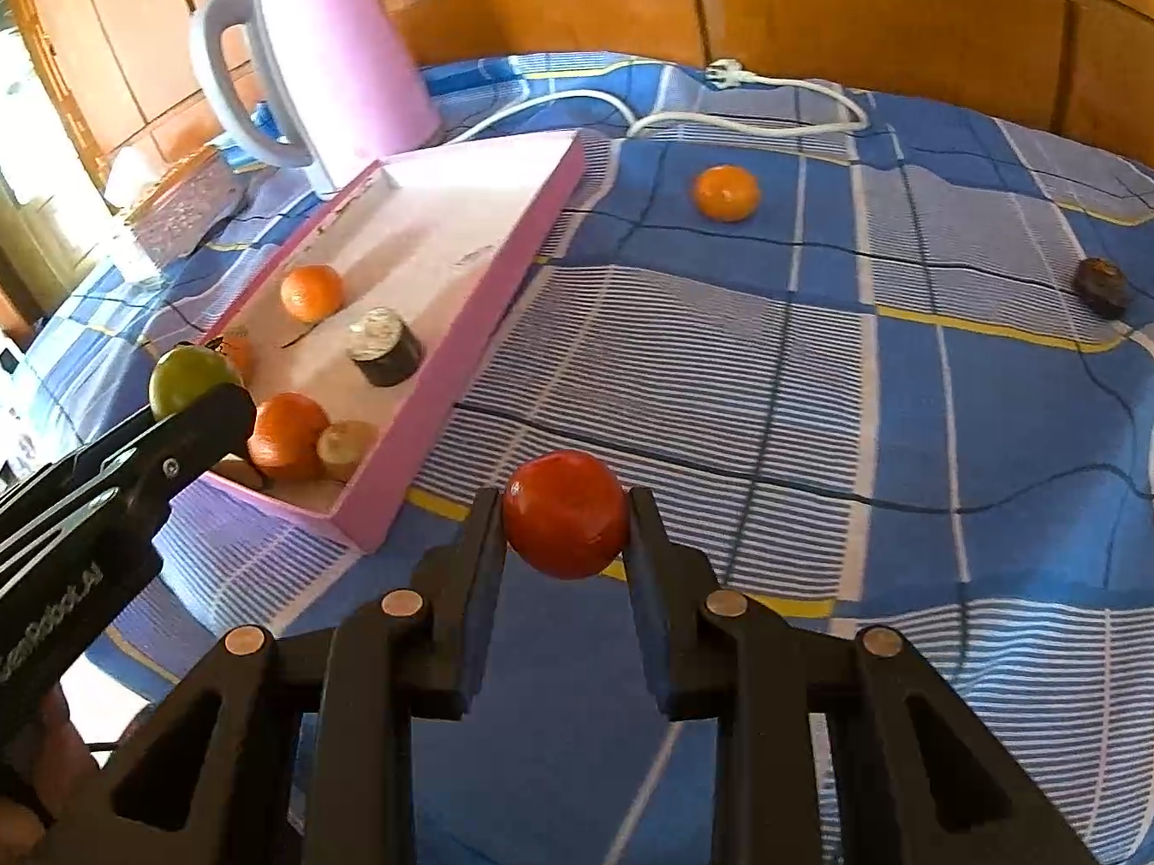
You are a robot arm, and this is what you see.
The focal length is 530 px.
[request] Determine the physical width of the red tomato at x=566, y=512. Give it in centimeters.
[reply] Approximately 2.7 cm.
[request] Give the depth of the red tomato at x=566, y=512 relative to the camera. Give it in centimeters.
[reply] Looks like 10.7 cm.
